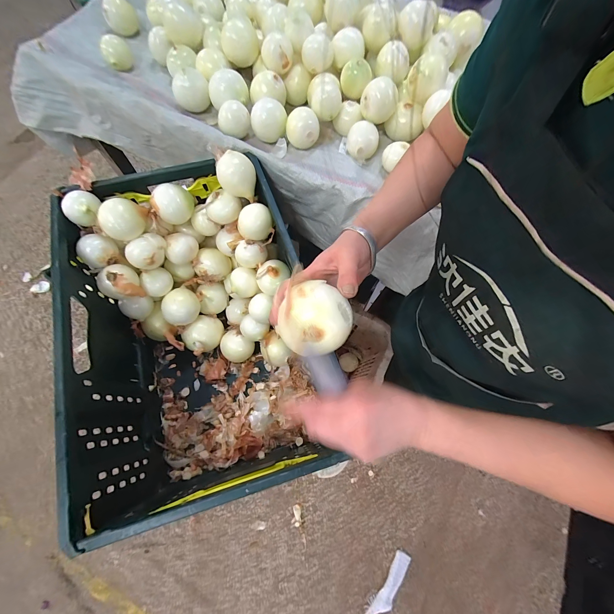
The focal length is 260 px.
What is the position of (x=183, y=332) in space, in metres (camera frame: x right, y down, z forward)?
(-0.295, 0.060, 0.624)

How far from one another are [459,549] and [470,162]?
138.9 centimetres

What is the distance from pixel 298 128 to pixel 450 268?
444mm

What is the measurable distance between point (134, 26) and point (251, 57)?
1.191ft

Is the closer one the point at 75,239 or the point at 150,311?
the point at 75,239

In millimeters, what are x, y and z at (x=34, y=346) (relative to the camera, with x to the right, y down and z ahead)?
(-1278, 186, 1226)

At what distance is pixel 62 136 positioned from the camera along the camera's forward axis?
2.449 ft

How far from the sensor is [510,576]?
0.993m

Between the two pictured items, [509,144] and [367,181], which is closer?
[509,144]

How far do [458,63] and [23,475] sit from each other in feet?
6.635

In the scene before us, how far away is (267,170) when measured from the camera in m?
0.560

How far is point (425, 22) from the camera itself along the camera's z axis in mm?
562

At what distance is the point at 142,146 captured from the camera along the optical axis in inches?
26.26

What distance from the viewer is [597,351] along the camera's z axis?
0.201 meters

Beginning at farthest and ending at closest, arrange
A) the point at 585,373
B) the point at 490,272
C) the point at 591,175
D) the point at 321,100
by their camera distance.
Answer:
1. the point at 321,100
2. the point at 490,272
3. the point at 585,373
4. the point at 591,175

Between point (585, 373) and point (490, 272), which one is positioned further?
point (490, 272)

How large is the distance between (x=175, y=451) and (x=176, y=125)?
712 mm

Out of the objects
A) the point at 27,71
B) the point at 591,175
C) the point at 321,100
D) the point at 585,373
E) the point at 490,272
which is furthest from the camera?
the point at 27,71

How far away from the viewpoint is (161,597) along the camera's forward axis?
3.168 feet

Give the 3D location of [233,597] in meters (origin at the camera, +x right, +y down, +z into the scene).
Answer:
(-0.268, 1.063, 0.957)

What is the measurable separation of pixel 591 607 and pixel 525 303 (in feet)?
4.707

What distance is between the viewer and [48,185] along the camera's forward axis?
4.676 feet

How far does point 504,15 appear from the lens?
0.205 metres
